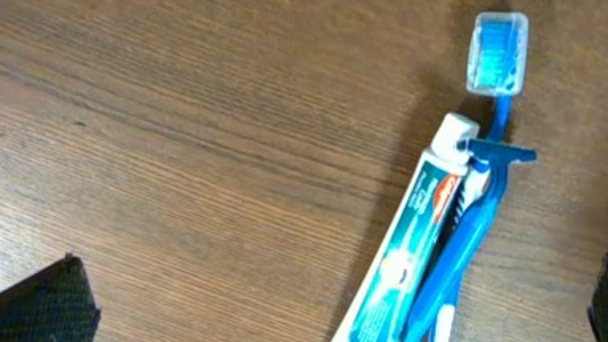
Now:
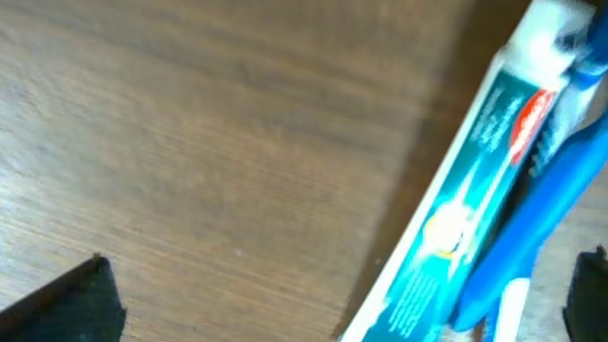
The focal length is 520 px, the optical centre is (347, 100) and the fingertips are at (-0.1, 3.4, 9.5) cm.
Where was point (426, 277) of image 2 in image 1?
[383, 302]
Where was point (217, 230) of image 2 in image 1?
[238, 272]
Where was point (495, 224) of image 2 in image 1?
[427, 264]
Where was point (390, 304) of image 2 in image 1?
[358, 325]
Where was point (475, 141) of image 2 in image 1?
[411, 207]
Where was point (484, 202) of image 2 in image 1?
[419, 249]
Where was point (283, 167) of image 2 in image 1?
[286, 224]
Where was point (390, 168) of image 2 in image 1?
[359, 226]
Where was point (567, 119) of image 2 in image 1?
[472, 192]
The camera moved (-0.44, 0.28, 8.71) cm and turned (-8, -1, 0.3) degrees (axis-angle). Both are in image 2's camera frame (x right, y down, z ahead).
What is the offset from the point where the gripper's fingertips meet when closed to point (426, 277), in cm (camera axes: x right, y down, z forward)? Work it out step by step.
In image 1: (383, 302)
Lens distortion: small
Corrected for the turn = (383, 302) rotated by (8, 1, -0.3) degrees = (391, 222)
Disparity in y = 222 - 277 = -55 px
Pixels from centre = 222 - 100 = 122 px
Depth = (focal length · move down - pixels from centre · move ahead) / disparity = (520 · 0.28 - 122 · 8.71) / (-55) = (145.6 - 1062.62) / (-55) = -917.02 / (-55) = 16.7 cm
Right of the camera = (x - centre x) · depth / focal length = (426 - 347) · 16.7 / 520 = 2.5 cm
Down from the camera = (y - centre y) · depth / focal length = (277 - 100) · 16.7 / 520 = 5.7 cm
Offset = (right, down, depth) - fingertips = (2.5, 5.7, 16.7) - (-0.1, 3.4, 9.5) = (2.6, 2.3, 7.2) cm
If I closed now, would that point be between the fingertips? no
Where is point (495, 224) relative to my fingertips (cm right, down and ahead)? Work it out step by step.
In image 1: (427, 264)
Lens distortion: small
Corrected for the turn = (427, 264) rotated by (8, 1, -0.3) degrees = (434, 187)
Disparity in x = 434 - 495 = -61 px
Pixels from centre = 434 - 347 = 87 px
Depth = (focal length · move right - pixels from centre · move ahead) / disparity = (520 · (-0.44) - 87 · 8.71) / (-61) = (-228.8 - 757.77) / (-61) = -986.57 / (-61) = 16.2 cm
Right of the camera = (x - centre x) · depth / focal length = (495 - 347) · 16.2 / 520 = 4.6 cm
Down from the camera = (y - centre y) · depth / focal length = (224 - 100) · 16.2 / 520 = 3.9 cm
Offset = (right, down, depth) - fingertips = (4.6, 3.9, 16.2) - (-0.1, 3.4, 9.5) = (4.7, 0.5, 6.7) cm
If I closed now, would that point be between the fingertips? no
